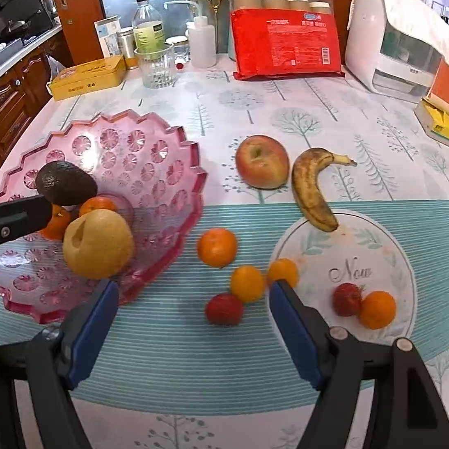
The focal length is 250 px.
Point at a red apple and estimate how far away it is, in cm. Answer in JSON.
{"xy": [262, 159], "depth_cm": 26.9}
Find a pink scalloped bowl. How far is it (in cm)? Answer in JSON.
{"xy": [141, 161], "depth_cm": 31.2}
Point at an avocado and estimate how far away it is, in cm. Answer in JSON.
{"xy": [64, 183], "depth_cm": 27.2}
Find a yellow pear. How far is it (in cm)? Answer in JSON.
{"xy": [98, 243], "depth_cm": 20.4}
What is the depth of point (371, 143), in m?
0.349
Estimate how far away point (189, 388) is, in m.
0.190
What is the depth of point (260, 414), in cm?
16.9
